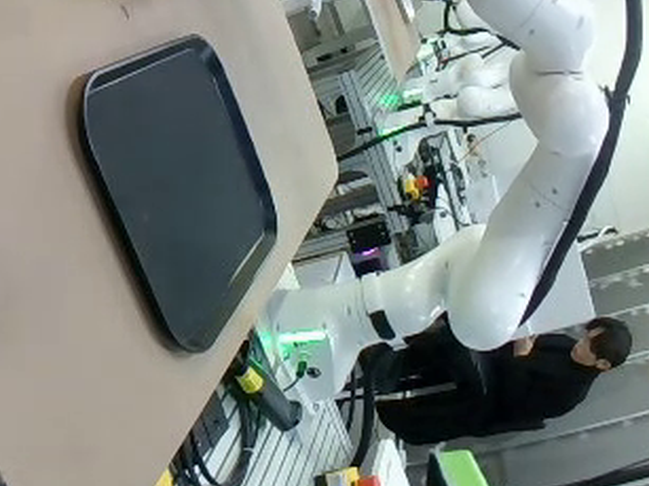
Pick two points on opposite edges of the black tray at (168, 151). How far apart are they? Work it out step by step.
Actual span ≈ 27.5 cm
Edge pixels: (133, 61), (234, 312)
Span in pixels = √((234 − 133)² + (312 − 61)²) = 271 px
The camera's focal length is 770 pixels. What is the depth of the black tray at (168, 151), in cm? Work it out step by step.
Depth = focal length × actual span ÷ span in pixels = 770 × 27.5 ÷ 271 = 78.1 cm
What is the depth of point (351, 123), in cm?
275.4
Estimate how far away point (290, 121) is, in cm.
123.5
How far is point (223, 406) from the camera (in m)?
1.015
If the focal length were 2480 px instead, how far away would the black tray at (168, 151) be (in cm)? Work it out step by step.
Depth = focal length × actual span ÷ span in pixels = 2480 × 27.5 ÷ 271 = 251.7 cm
